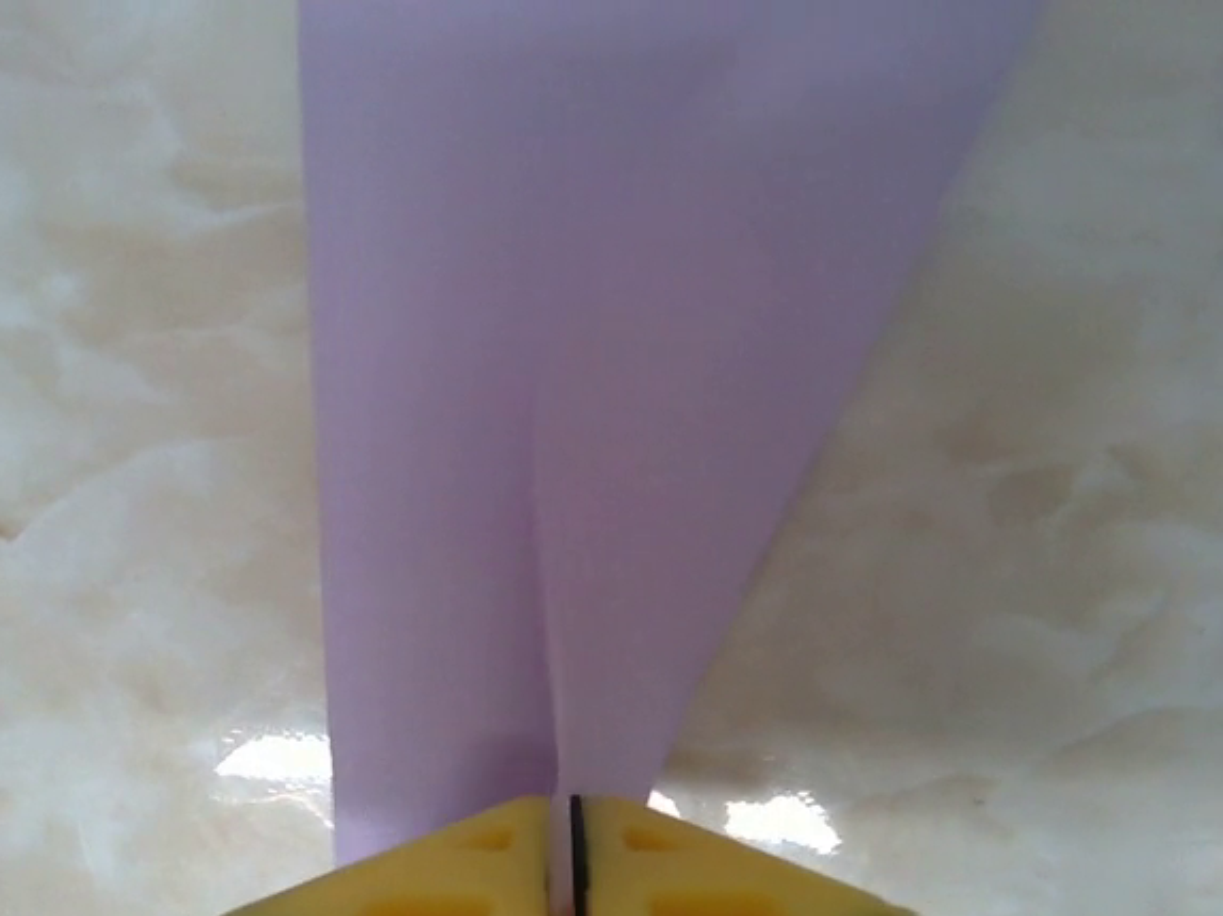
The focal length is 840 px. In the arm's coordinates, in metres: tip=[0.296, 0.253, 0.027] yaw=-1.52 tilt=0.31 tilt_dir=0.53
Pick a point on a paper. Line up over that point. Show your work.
Paper: at (621, 233)
Going straight down, the gripper lands at: (591, 762)
Gap right in the picture ≈ 0.003 m
Gap up in the picture ≈ 0.067 m
Picture right, in the arm's axes = (cos(yaw), sin(yaw)) = (cos(-1.52), sin(-1.52)) = (0.051, -0.999)
Picture up, in the arm's axes = (-sin(yaw), cos(yaw)) = (0.999, 0.051)
Move = gap right * picture right + gap up * picture up = 0.003 * (0.051, -0.999) + 0.067 * (0.999, 0.051) = (0.067, 0.000) m
Goal = tip + move = (0.296, 0.253) + (0.067, 0.000) = (0.363, 0.253) m
Length of the move = sqrt(0.067^2 + 0.000^2) = 0.067 m
Lined up before moving (within 0.02 m)? 0.067 >= 0.02, so no
